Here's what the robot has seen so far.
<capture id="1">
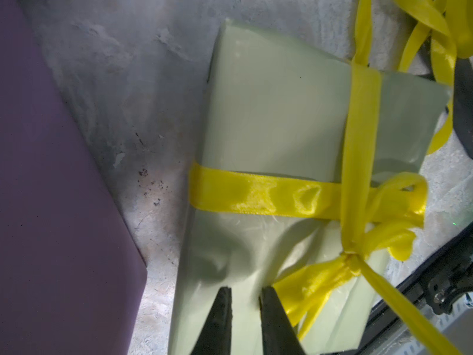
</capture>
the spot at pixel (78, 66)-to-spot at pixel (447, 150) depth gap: 81mm
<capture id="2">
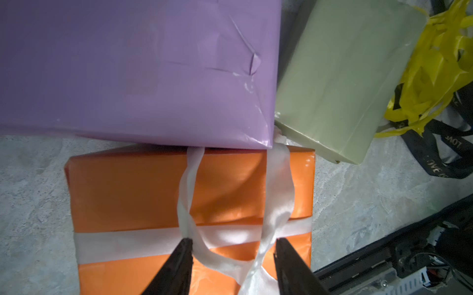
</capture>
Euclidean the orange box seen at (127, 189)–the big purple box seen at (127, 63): 78mm
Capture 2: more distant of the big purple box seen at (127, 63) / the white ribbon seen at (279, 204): the white ribbon
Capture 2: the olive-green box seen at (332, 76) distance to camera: 187mm
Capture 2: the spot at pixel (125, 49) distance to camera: 85mm
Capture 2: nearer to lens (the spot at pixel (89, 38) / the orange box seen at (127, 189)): the spot at pixel (89, 38)
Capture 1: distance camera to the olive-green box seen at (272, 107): 92mm
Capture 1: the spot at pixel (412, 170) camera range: 120mm
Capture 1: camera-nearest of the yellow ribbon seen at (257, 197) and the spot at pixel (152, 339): the yellow ribbon seen at (257, 197)
